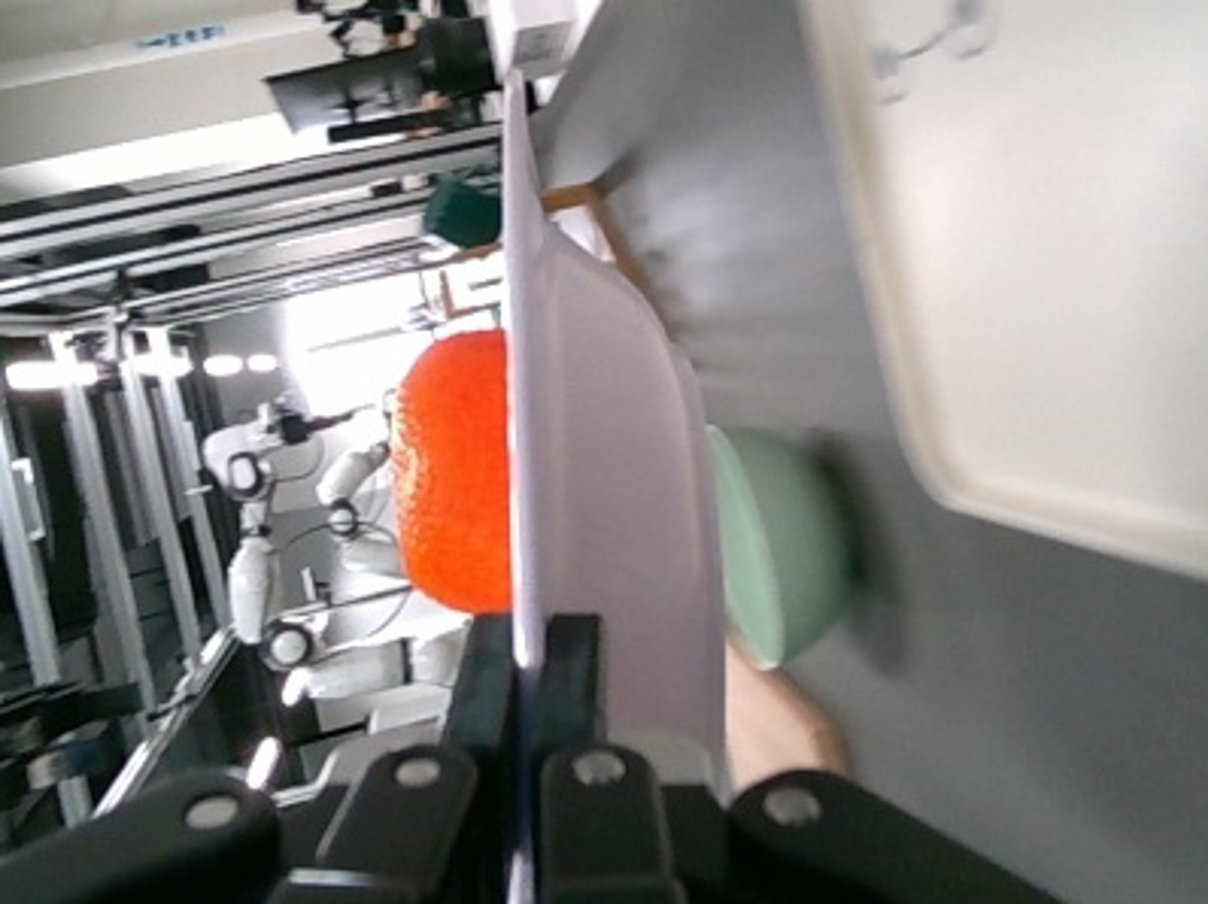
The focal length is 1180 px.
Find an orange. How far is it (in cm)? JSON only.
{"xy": [450, 401], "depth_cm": 21.4}
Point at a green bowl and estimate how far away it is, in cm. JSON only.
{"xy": [781, 532], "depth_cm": 59.3}
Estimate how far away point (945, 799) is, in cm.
55.8
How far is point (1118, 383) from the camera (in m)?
0.33
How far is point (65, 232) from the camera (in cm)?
141.1
